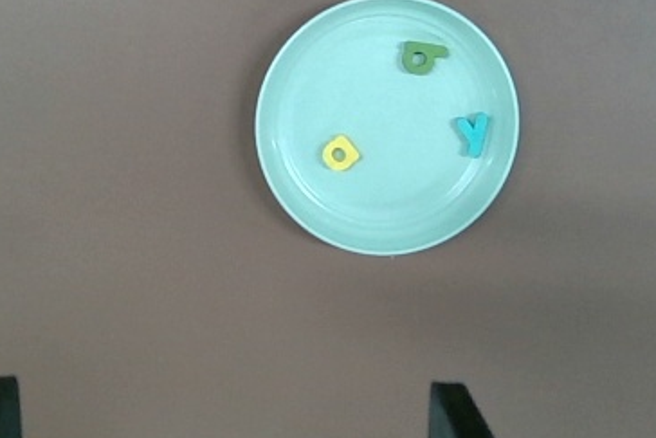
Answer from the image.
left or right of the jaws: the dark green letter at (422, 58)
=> Right
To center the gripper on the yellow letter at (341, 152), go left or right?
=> Right
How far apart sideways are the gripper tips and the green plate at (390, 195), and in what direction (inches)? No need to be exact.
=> 4 inches right
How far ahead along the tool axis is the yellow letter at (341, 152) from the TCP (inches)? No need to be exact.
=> 15 inches
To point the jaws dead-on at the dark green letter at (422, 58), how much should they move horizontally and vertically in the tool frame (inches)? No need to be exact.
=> 5 inches right; 3 inches up
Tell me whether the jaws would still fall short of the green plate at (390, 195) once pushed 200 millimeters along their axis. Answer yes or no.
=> Yes
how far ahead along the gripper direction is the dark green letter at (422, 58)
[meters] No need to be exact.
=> 0.38 meters
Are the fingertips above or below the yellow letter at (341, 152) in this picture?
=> Below
